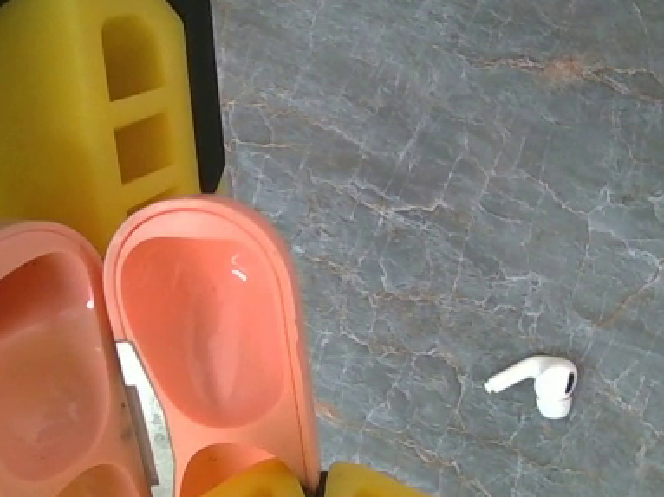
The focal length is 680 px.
How far apart, point to point, are the surface at (x=631, y=309) and the surface at (x=238, y=376)? Approx. 214 mm
Depth ordering question: the surface at (x=92, y=484) in front of the surface at (x=423, y=269) relative to the camera? Yes
Report the depth value at the surface at (x=274, y=258). Approx. 73 mm
